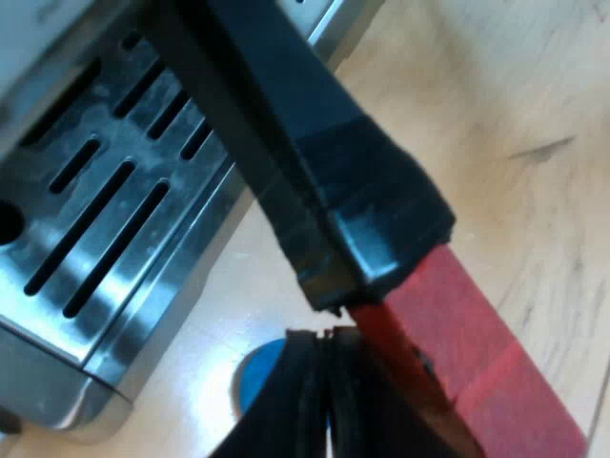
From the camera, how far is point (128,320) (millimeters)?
It's roughly 218 mm from the lens.

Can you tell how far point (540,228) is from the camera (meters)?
Roughly 0.378 m.

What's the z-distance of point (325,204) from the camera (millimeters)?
The depth is 92 mm.

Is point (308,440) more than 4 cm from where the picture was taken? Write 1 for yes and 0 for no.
1

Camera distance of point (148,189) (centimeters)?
The camera is 23.4 cm from point (148,189).

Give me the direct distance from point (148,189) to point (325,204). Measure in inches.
Best guess: 6.2 in.

